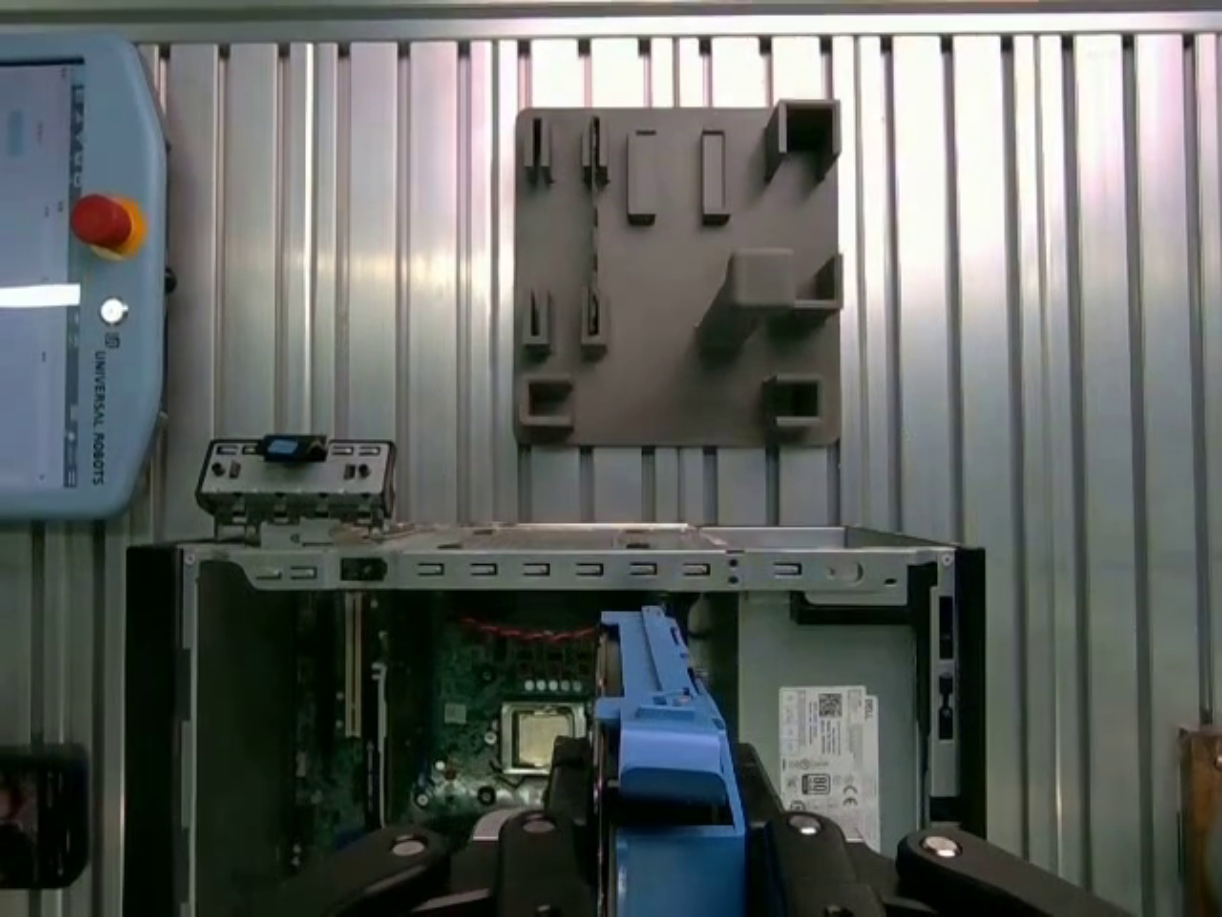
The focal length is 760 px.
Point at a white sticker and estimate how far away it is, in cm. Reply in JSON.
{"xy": [831, 734], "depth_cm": 32.4}
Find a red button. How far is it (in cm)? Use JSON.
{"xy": [102, 224], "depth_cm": 42.6}
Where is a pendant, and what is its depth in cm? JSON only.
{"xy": [58, 287], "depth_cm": 44.8}
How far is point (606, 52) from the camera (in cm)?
49.1
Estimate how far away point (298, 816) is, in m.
0.460
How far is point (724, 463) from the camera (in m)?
0.482
